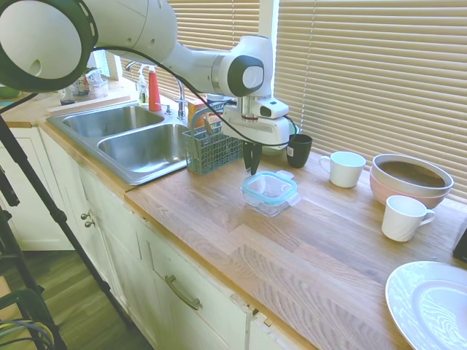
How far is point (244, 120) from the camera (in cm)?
74.3
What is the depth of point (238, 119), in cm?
75.4
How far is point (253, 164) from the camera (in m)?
0.780
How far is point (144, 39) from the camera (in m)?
0.396
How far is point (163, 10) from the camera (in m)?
0.401
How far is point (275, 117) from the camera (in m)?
0.659
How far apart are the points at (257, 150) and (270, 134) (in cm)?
7.3
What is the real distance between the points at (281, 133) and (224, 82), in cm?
18.3
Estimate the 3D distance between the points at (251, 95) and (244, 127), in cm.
9.6
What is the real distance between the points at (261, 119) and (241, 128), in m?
0.085
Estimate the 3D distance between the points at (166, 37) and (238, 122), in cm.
36.4
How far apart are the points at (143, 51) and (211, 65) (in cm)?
21.1
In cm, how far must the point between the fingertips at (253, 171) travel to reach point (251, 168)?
1.9
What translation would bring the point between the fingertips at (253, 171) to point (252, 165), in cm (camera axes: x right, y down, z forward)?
-0.5, -1.8, -2.0
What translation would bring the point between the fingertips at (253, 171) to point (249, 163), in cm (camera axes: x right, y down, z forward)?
-1.3, -2.2, -1.5
